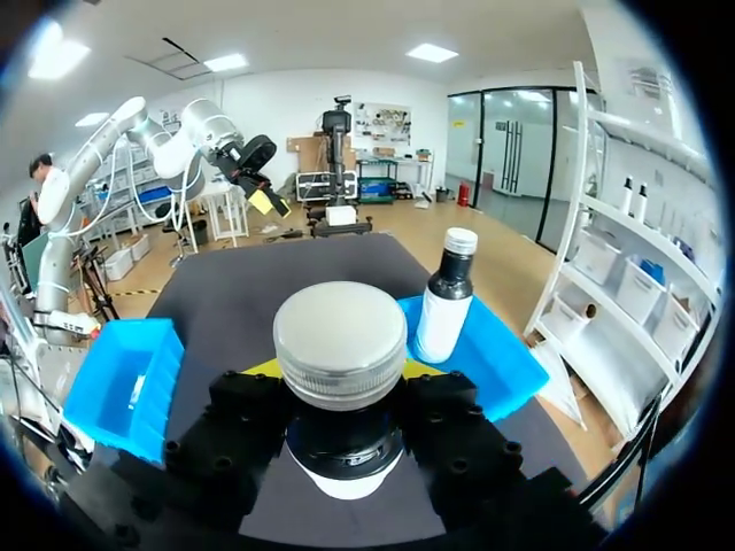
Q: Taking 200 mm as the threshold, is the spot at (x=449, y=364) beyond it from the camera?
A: Yep.
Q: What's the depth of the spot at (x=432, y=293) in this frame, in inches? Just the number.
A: 11.5
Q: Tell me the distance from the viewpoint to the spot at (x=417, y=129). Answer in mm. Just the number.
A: 4038
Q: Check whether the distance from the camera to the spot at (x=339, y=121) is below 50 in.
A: Nope.
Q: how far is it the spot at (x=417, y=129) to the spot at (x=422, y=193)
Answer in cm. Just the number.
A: 134.8
